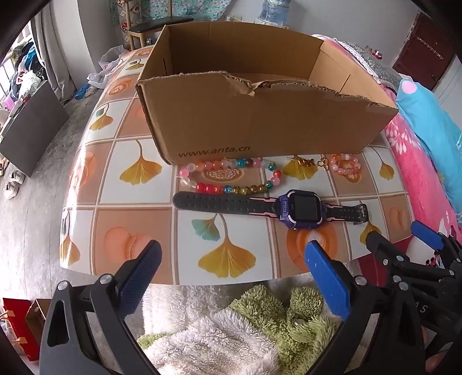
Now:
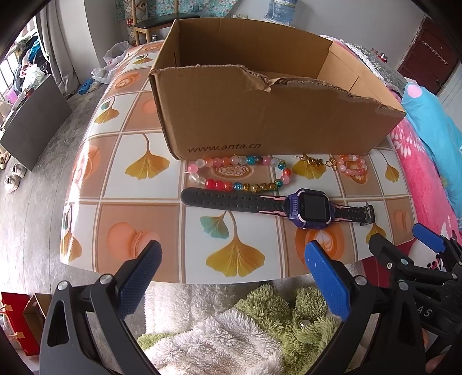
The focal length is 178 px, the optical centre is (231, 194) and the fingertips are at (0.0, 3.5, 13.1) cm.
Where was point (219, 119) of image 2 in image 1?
[206, 124]
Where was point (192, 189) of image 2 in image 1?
[184, 193]
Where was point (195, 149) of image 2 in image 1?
[185, 154]
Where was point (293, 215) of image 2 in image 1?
[284, 216]
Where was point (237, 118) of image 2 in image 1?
[224, 122]
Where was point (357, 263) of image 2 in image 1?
[352, 262]
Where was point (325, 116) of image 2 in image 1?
[313, 116]
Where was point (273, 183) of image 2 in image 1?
[263, 184]
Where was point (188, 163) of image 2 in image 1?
[180, 168]
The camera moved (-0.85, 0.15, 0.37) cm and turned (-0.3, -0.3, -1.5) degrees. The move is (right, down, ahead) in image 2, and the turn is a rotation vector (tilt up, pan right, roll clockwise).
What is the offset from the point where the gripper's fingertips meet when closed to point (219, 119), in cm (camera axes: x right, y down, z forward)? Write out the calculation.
In image 1: (206, 124)
Lens distortion: small
With the camera's turn undone = (206, 124) rotated by (0.3, 0.3, 1.5) degrees = (209, 122)
Disparity in x = 209 - 219 = -10 px
Pixels from centre = 209 - 231 = -22 px
Depth = (focal length · move right - pixels from centre · move ahead) / disparity = (178 · (-0.85) - (-22) · 0.37) / (-10) = (-151.3 - (-8.14)) / (-10) = -143.16 / (-10) = 14.3 cm
Right of the camera ≈ -1.0 cm
Down from the camera ≈ -6.5 cm
Offset = (right, down, depth) - fingertips = (-1.0, -6.5, 14.3) - (0.0, 3.5, 13.1) = (-1.0, -10.0, 1.2) cm
Is that point where the fingertips would close? no
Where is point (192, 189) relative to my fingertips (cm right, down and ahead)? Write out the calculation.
In image 1: (184, 193)
Lens distortion: small
With the camera's turn undone = (184, 193) rotated by (0.3, 0.3, 1.5) degrees = (185, 191)
Disparity in x = 185 - 192 = -7 px, too small to triangulate
Depth by eye ≈ 17.5 cm
Right of the camera = (x - centre x) · depth / focal length = (192 - 231) · 17.5 / 178 = -3.8 cm
Down from the camera = (y - centre y) · depth / focal length = (189 - 194) · 17.5 / 178 = -0.5 cm
Offset = (right, down, depth) - fingertips = (-3.8, -0.5, 17.5) - (0.0, 3.5, 13.1) = (-3.8, -4.0, 4.4) cm
Is that point where the fingertips would close? no
